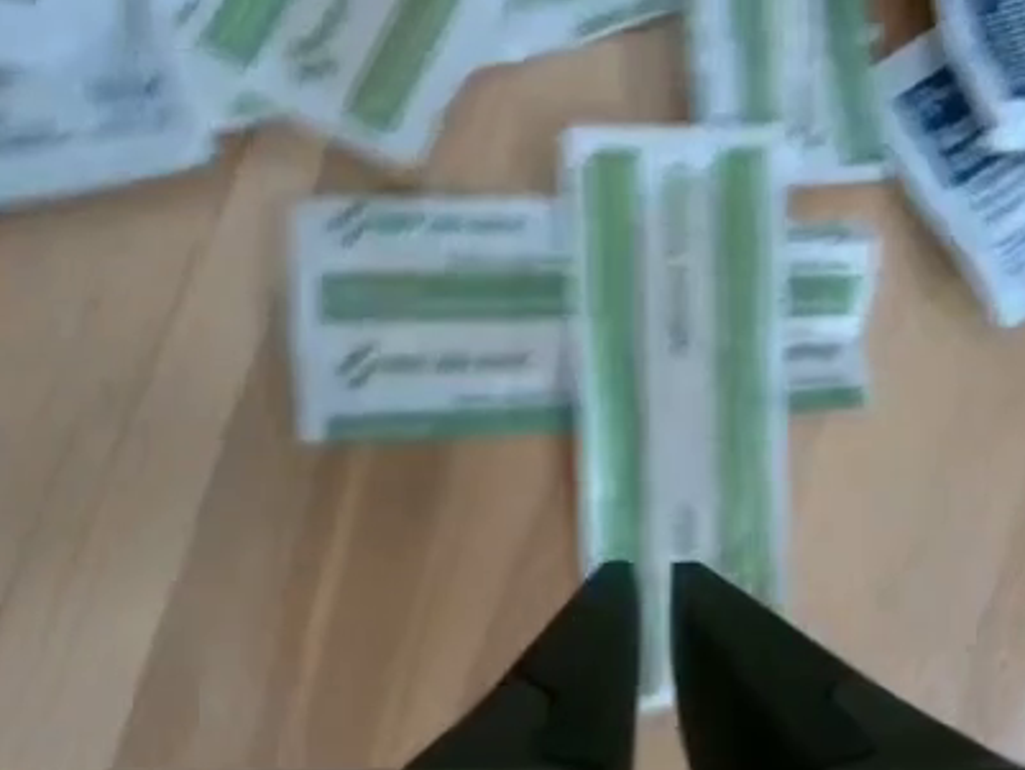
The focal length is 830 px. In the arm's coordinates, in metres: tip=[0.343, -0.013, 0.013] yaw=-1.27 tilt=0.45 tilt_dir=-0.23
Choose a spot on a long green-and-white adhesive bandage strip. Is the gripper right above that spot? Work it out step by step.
Long green-and-white adhesive bandage strip: pixel (428, 275)
Going straight down, the gripper lands at: (610, 569)
Offset right in the picture: about -0.029 m
Offset up in the picture: about 0.045 m
Picture right, in the arm's axes = (cos(yaw), sin(yaw)) = (cos(-1.27), sin(-1.27)) = (0.296, -0.955)
Picture up, in the arm's axes = (-sin(yaw), cos(yaw)) = (0.955, 0.296)
Move = offset right * picture right + offset up * picture up = -0.029 * (0.296, -0.955) + 0.045 * (0.955, 0.296) = (0.034, 0.041) m
Goal = tip + move = (0.343, -0.013) + (0.034, 0.041) = (0.377, 0.028) m
Length of the move = sqrt(0.034^2 + 0.041^2) = 0.053 m
Lined up (within 0.02 m)? 0.053 >= 0.02, so no
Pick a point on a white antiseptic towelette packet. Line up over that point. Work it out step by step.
White antiseptic towelette packet: pixel (673, 190)
Going straight down, the gripper lands at: (610, 569)
Offset right in the picture: about 0.009 m
Offset up in the picture: about 0.060 m
Picture right, in the arm's axes = (cos(yaw), sin(yaw)) = (cos(-1.27), sin(-1.27)) = (0.296, -0.955)
Picture up, in the arm's axes = (-sin(yaw), cos(yaw)) = (0.955, 0.296)
Move = offset right * picture right + offset up * picture up = 0.009 * (0.296, -0.955) + 0.060 * (0.955, 0.296) = (0.060, 0.009) m
Goal = tip + move = (0.343, -0.013) + (0.060, 0.009) = (0.403, -0.004) m
Length of the move = sqrt(0.060^2 + 0.009^2) = 0.061 m
Already lined up (within 0.02 m)? 0.061 >= 0.02, so no
